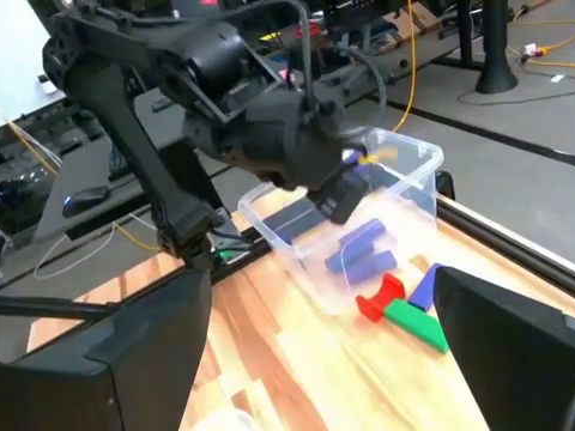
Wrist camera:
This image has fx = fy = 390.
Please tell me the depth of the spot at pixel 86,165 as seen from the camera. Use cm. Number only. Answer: 120.4
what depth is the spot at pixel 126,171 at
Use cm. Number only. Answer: 104.0
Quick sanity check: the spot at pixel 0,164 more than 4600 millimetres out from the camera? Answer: nope
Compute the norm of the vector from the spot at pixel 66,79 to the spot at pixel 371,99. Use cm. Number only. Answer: 298.1
